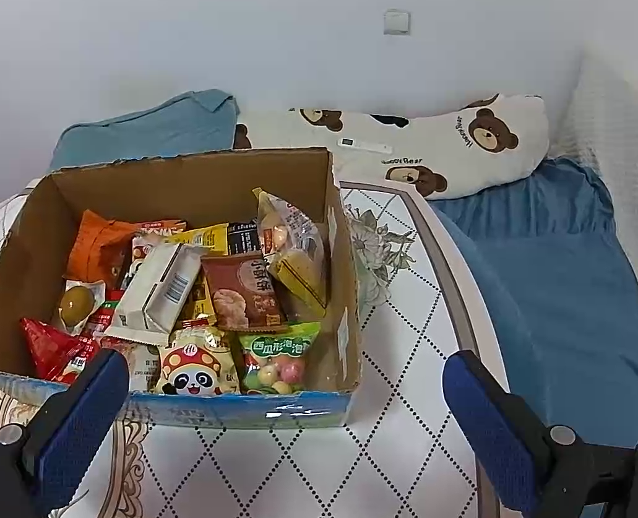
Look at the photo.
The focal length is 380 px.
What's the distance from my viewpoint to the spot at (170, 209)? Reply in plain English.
41.1 cm.
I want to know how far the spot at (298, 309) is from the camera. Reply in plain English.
Maybe 36.9 cm.
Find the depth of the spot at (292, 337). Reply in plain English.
About 31.9 cm.
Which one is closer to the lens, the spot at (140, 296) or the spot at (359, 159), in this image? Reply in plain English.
Closer: the spot at (140, 296)
